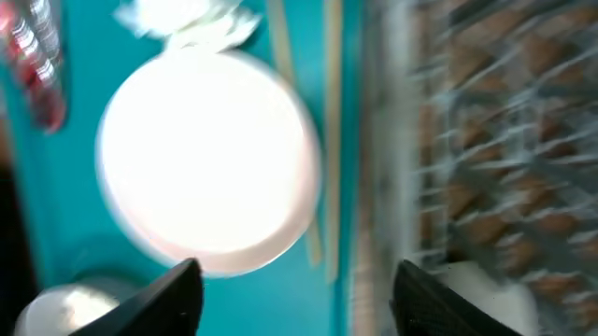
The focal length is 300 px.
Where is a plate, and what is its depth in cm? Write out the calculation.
Position in the image: (206, 163)
Edge pixels: (209, 53), (209, 276)
Apparent span = 276 - 53 = 223 px
Actual span ≈ 18.6 cm
Depth = focal length * actual span / apparent span = 300 * 18.6 / 223 = 25.0 cm
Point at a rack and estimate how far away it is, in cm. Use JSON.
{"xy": [472, 140], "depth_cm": 22.8}
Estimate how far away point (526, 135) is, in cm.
22.1
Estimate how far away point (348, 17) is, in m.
0.22
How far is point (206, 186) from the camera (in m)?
0.27
